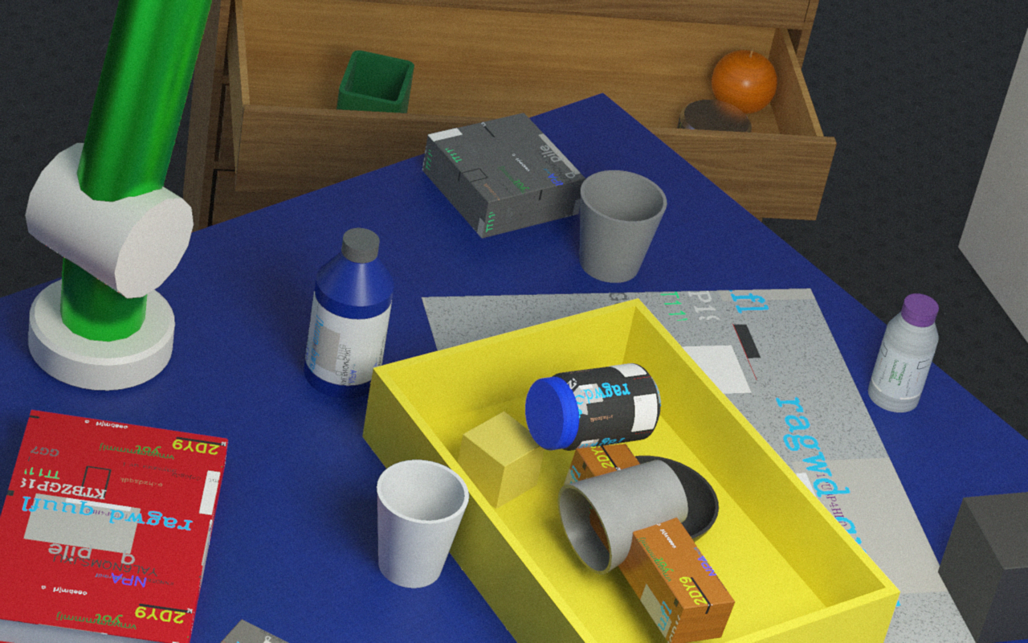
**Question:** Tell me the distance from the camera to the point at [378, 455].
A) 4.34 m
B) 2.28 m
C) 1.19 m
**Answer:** B

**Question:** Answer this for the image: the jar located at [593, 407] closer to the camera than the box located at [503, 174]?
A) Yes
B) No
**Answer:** A

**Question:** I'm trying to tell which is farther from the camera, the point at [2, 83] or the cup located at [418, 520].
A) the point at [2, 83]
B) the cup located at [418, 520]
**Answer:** A

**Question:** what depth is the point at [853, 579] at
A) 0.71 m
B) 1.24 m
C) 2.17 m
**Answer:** C

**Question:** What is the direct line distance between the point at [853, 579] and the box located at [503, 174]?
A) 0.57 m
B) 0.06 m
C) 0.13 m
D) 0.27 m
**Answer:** A

